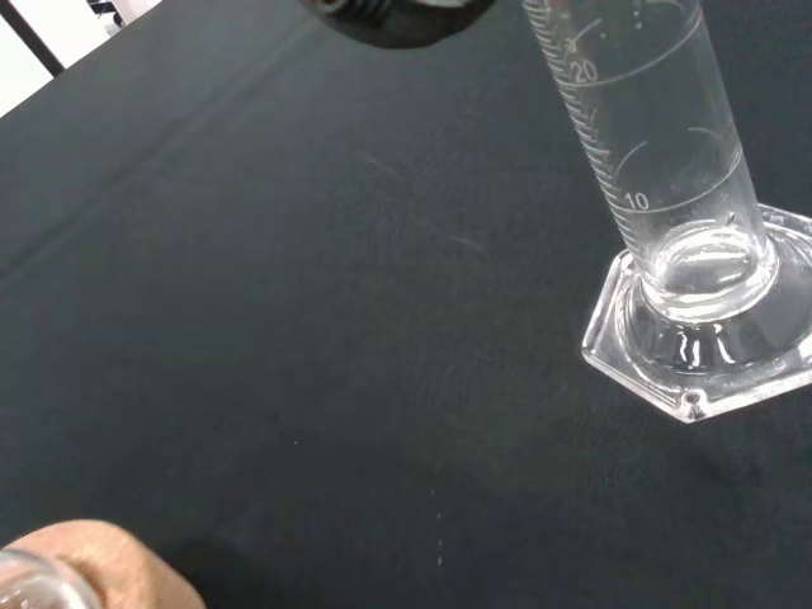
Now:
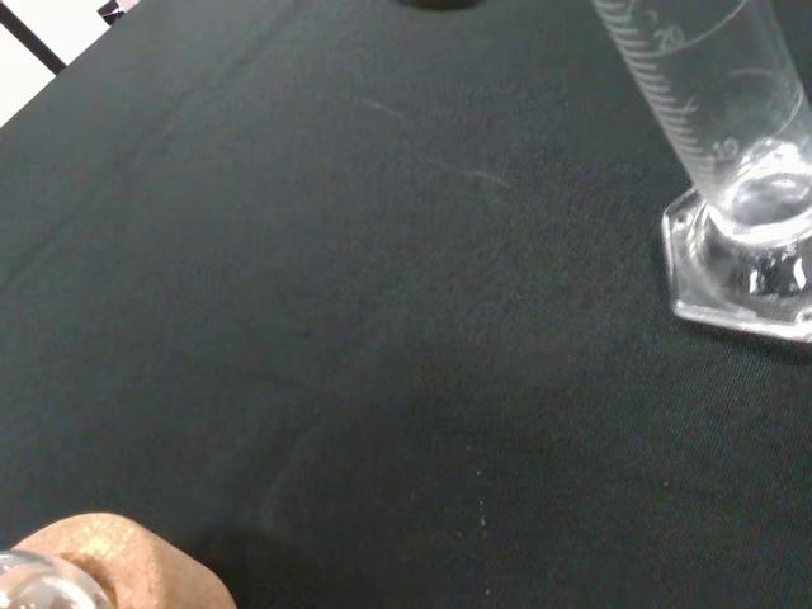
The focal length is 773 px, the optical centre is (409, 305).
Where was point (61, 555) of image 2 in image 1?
[56, 556]
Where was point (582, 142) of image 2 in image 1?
[557, 224]
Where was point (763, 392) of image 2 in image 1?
[688, 470]
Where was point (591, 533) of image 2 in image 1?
[533, 578]
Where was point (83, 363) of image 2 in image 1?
[72, 371]
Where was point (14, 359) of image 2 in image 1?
[3, 359]
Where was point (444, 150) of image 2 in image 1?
[433, 212]
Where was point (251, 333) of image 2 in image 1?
[240, 362]
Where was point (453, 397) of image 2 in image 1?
[423, 444]
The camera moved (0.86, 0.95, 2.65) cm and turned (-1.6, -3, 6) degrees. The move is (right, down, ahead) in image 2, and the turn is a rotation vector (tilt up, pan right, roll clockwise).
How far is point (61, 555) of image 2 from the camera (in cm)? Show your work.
Same point in image 1: (56, 556)
Lens distortion: small
With the camera's turn undone = (56, 556) rotated by (1.6, 3, -6) degrees = (133, 560)
Parallax in x = 133 − 61 = 72 px
Pixels from centre = 133 − 409 = -276 px
Depth = (focal length × move right − pixels from centre × move ahead) ÷ parallax = (773 × 0.86 − (-276) × 2.65) ÷ 72 = (664.78 − (-731.4)) ÷ 72 = 1396.18 ÷ 72 = 19.4 cm
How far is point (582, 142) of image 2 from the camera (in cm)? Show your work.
Same point in image 1: (557, 224)
Lens distortion: small
With the camera's turn undone = (557, 224) rotated by (1.6, 3, -6) degrees = (589, 184)
Parallax in y = 184 − 142 = 42 px
Pixels from centre = 184 − 305 = -121 px
Depth = (focal length × move down − pixels from centre × move ahead) ÷ parallax = (773 × 0.95 − (-121) × 2.65) ÷ 42 = (734.35 − (-320.65)) ÷ 42 = 1055 ÷ 42 = 25.1 cm
